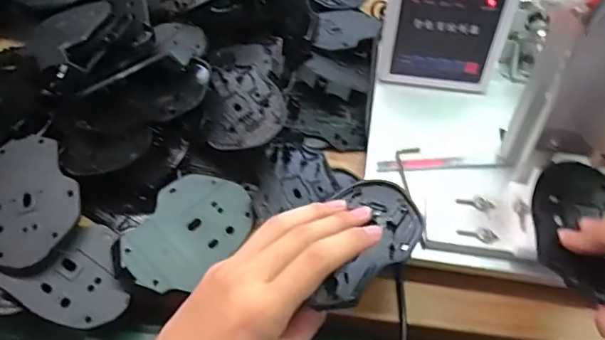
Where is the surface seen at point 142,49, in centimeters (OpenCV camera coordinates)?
(-14.2, -10.7, 44.2)

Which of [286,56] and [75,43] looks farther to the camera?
[286,56]

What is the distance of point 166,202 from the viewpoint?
385 mm

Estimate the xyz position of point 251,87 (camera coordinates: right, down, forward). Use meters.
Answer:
(-0.046, -0.075, 0.452)

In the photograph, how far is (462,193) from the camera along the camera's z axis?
39.3cm

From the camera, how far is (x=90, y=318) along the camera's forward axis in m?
0.349

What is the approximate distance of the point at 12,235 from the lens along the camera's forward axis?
0.361 m

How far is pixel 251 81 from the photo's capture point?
0.458 metres

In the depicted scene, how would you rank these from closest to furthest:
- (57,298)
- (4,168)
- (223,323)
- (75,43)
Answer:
(223,323) < (57,298) < (4,168) < (75,43)

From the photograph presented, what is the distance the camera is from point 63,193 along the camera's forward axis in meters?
0.375

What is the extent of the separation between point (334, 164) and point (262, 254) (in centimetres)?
16.9

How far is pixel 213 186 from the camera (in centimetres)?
40.9

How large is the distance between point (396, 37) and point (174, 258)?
28.3 cm

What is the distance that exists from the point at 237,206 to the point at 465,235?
0.179m

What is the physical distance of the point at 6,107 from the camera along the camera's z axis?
433mm

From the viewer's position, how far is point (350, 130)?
479 millimetres

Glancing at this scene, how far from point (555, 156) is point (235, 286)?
25.1cm

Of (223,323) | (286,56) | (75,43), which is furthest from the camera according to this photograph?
(286,56)

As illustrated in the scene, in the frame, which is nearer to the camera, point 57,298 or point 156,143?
point 57,298

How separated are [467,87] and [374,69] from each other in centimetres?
9.4

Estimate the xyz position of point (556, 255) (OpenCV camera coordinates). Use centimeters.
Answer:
(16.0, 5.4, 31.2)

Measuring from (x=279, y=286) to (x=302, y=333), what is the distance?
0.046 metres

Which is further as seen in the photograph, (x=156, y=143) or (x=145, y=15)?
(x=145, y=15)
